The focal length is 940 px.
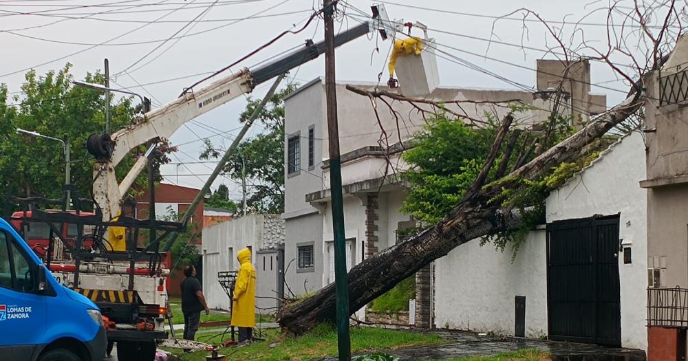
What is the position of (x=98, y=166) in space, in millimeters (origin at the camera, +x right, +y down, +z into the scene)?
(-4595, -257, 17562)

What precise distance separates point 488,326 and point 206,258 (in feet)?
87.9

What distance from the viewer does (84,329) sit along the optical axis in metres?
11.2

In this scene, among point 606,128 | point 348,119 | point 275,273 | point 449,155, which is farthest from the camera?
point 275,273

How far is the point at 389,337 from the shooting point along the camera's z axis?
16719 mm

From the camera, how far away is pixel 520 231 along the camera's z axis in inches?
648

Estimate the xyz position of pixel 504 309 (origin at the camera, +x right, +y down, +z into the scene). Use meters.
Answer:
(2.93, 2.36, 17.17)

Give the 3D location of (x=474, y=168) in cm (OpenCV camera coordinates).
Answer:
(269, -24, 1939)

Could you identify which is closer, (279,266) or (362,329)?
(362,329)

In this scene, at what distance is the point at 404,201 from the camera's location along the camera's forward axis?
20766 millimetres

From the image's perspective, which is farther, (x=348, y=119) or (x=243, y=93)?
(x=348, y=119)

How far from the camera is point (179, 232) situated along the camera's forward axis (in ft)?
51.0

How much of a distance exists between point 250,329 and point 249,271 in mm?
1233

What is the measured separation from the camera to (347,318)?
13297mm

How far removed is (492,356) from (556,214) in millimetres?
3545

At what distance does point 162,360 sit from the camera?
16547 mm

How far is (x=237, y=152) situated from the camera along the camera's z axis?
50.8 meters

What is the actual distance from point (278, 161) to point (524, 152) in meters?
34.2

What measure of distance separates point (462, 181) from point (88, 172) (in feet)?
95.9

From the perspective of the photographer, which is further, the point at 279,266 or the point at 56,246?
the point at 279,266

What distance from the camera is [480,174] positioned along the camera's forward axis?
1602 cm

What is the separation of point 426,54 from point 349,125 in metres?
10.3

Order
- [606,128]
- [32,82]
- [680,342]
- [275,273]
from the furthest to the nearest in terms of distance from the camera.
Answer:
[32,82]
[275,273]
[606,128]
[680,342]
